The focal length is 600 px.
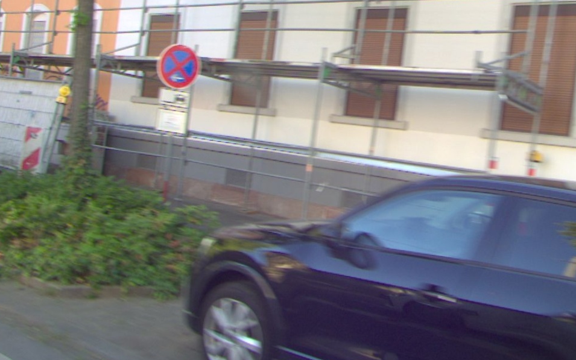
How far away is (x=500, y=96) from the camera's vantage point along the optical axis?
818 cm

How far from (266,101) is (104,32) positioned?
5.54m

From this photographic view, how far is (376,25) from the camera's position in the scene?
9.74 meters

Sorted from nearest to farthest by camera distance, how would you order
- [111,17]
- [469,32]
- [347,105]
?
[469,32] → [347,105] → [111,17]

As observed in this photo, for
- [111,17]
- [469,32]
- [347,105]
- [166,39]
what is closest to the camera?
[469,32]

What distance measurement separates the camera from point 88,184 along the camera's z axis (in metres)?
7.25

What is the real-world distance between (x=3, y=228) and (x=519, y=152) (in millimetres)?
6227

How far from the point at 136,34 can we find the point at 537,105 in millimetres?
9393

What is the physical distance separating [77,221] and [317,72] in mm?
4164

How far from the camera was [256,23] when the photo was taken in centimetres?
1156

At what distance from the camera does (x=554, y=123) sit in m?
7.68

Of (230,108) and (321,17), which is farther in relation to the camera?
(230,108)

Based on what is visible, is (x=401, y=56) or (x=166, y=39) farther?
(x=166, y=39)

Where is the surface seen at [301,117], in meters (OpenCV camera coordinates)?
(0.27, -1.07, 10.70)

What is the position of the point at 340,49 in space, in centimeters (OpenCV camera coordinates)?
(91, -216, 1016)

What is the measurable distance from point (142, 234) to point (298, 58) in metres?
5.55

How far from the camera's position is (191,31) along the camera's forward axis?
12.8m

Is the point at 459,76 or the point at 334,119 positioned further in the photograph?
the point at 334,119

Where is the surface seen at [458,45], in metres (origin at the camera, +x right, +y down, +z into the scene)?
(2.56, -1.96, 8.66)

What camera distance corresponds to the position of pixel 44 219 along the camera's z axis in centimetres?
646

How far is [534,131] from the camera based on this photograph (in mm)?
7870

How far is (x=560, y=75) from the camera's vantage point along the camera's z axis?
763 cm

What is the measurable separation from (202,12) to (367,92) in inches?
183
